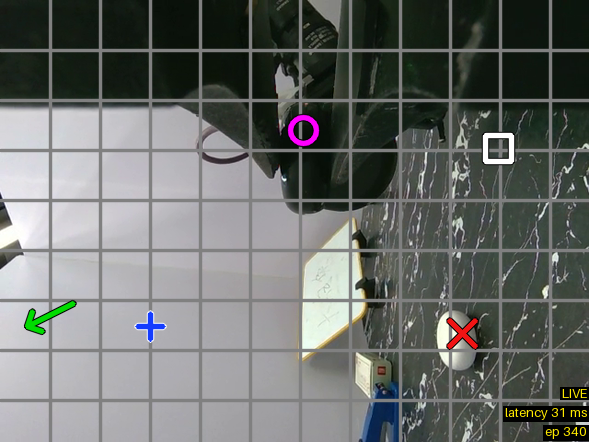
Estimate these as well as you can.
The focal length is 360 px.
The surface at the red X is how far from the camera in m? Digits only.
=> 0.297
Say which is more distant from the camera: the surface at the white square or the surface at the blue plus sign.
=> surface at the blue plus sign
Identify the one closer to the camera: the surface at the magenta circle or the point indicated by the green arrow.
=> surface at the magenta circle
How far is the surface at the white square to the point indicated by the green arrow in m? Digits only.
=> 0.963
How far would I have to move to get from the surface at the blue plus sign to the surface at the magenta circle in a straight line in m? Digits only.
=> 0.818
